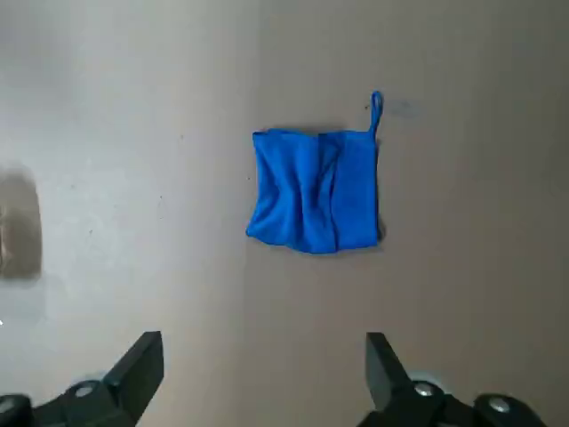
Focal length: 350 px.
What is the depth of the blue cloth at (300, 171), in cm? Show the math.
Physical size: about 14.1 cm
Opposite edges: (258, 170), (375, 173)
Size in pixels = sqrt((375 - 258)^2 + (173 - 170)^2) = 117 px
Depth = focal length * physical size / size in pixels = 350 * 14.1 / 117 = 42.2 cm
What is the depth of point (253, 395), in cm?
50.0
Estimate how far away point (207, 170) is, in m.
0.429
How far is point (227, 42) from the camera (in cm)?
39.4
